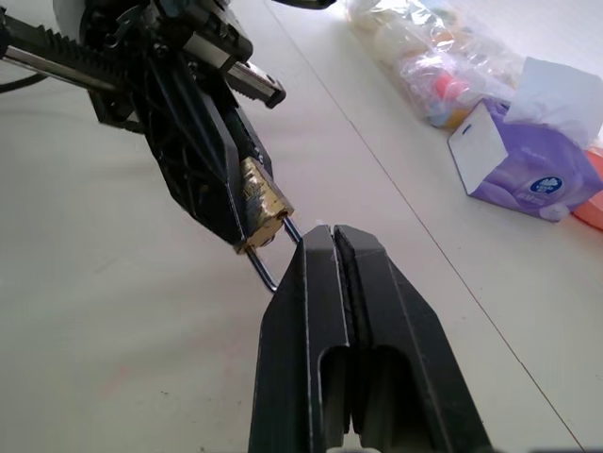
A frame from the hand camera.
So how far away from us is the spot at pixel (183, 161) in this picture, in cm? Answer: 11.2 cm.
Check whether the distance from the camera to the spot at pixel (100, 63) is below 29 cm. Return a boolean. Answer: True
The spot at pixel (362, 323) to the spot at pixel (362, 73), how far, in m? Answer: 0.446 m.
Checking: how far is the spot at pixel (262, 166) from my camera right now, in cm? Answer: 11.9 cm.
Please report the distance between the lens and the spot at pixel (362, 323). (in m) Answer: 0.063 m.
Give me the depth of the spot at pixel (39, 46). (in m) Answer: 0.107 m.
